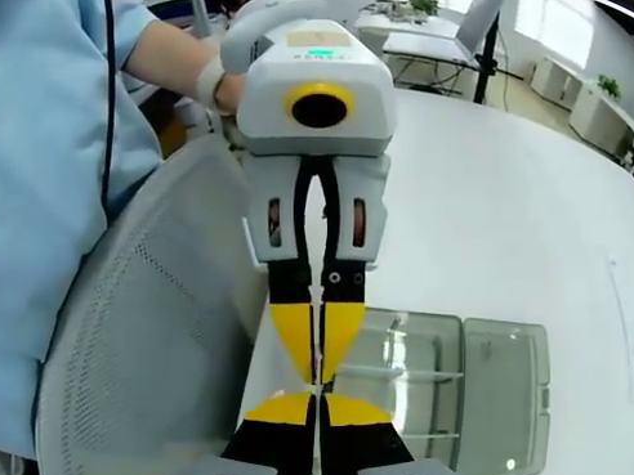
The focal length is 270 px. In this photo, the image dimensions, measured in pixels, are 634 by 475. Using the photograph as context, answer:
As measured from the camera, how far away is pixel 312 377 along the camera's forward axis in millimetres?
128

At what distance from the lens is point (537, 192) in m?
0.371

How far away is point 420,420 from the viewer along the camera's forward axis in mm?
196

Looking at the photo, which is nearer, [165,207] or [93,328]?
[93,328]

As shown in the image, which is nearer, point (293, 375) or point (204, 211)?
point (293, 375)

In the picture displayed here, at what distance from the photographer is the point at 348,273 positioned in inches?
5.34

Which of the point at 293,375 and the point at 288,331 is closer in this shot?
the point at 288,331

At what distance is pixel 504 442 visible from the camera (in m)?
0.149

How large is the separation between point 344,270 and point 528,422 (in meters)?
0.246

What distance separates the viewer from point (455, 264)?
0.974 ft

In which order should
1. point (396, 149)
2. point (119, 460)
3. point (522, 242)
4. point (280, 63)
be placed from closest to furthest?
point (280, 63) < point (119, 460) < point (522, 242) < point (396, 149)

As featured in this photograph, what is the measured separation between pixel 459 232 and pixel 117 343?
399mm

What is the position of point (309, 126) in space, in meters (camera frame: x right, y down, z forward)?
(-0.003, -0.049, 0.113)

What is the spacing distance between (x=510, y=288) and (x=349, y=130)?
289 millimetres

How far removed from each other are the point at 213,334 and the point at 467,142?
0.538 meters

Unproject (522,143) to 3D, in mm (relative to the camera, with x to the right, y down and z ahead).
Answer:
(468, -236, 471)

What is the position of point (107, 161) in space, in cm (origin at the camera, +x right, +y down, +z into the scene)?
(-15.7, -6.4, 15.6)

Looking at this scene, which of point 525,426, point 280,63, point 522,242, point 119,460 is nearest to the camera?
point 280,63

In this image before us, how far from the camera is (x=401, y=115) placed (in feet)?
1.708

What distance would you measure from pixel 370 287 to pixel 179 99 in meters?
2.063

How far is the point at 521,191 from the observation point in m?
0.373

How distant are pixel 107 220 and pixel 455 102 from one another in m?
0.744

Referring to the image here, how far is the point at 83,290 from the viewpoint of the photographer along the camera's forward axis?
0.502 feet
